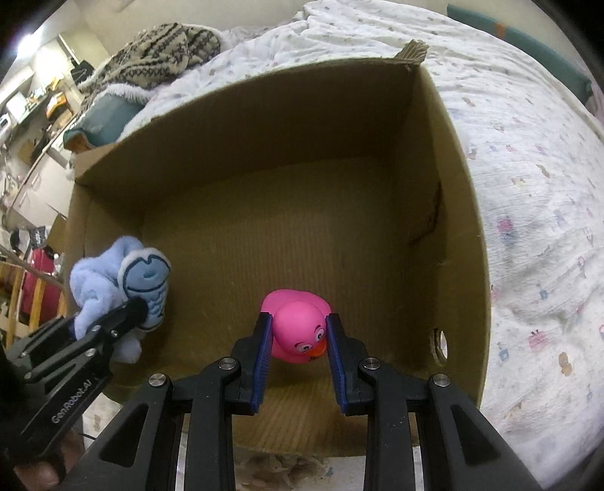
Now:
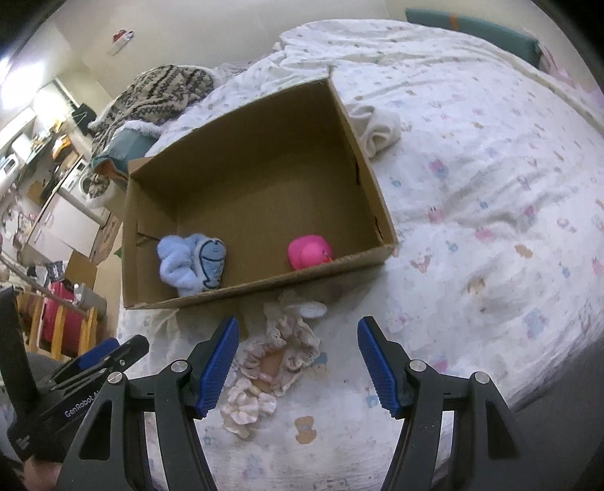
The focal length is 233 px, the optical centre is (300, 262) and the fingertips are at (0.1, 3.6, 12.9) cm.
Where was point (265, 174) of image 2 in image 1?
[269, 187]
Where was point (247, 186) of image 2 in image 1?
[240, 202]
